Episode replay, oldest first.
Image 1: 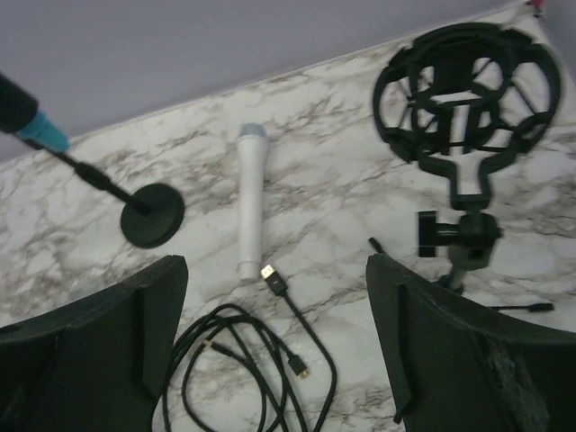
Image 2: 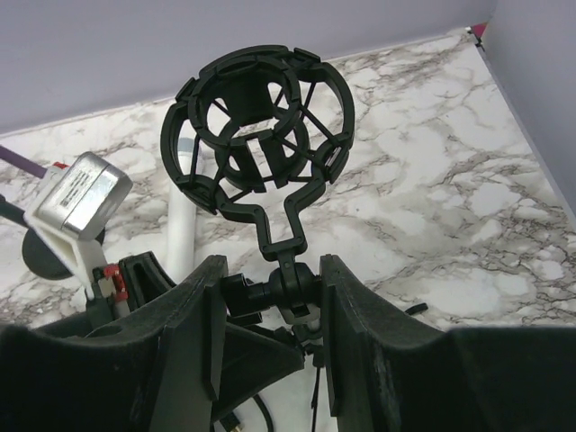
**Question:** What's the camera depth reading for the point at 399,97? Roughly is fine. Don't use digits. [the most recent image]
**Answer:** fifty centimetres

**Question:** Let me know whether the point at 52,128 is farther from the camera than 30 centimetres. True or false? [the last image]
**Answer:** true

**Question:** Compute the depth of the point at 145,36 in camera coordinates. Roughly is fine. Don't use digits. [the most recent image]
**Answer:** forty-eight centimetres

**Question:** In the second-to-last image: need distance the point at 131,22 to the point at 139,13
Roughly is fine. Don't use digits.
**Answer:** two centimetres

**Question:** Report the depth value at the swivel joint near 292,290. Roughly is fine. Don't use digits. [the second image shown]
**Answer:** thirteen centimetres

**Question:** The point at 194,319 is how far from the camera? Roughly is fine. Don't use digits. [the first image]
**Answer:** forty-seven centimetres

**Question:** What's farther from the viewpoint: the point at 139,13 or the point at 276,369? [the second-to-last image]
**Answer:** the point at 139,13

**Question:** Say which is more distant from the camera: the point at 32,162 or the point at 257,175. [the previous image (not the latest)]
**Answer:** the point at 32,162

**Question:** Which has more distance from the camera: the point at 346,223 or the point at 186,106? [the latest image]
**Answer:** the point at 346,223

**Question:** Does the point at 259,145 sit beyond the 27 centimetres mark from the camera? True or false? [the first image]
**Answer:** true

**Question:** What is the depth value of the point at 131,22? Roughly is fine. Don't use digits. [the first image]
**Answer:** fifty-one centimetres

